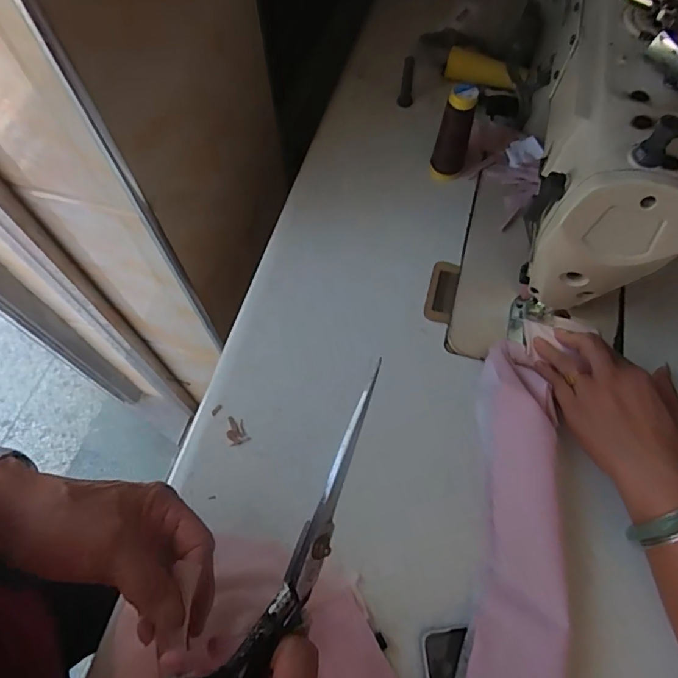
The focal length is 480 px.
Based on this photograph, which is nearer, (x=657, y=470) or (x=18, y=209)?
(x=657, y=470)

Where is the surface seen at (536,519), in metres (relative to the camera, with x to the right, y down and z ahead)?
(0.168, 0.153, 0.408)

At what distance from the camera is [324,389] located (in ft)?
1.610

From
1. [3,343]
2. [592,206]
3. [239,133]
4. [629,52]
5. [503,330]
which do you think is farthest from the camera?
[3,343]

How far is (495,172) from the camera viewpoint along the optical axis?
1.963ft

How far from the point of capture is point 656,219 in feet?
1.087

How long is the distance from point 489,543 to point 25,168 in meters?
0.580

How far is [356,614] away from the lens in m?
0.392

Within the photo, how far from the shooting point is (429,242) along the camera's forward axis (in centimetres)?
56.3

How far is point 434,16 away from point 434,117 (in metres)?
0.213

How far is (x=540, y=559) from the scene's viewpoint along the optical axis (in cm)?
38.8

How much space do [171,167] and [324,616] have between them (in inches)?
18.82

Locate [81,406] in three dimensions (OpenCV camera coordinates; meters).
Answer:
(-0.672, 0.177, 1.256)

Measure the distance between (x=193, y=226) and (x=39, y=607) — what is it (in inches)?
16.95

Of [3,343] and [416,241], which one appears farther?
[3,343]

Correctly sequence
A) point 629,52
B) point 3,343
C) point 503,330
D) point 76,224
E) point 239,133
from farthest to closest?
point 3,343 → point 239,133 → point 76,224 → point 503,330 → point 629,52

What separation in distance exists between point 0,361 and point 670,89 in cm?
153.2

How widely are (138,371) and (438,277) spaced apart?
734 mm

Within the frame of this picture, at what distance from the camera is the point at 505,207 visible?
0.565 metres

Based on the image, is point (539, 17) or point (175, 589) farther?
point (539, 17)

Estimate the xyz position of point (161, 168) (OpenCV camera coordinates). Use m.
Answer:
(-0.193, -0.185, 0.523)

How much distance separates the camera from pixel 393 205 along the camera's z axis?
1.942 feet

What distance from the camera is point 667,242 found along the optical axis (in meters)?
0.341
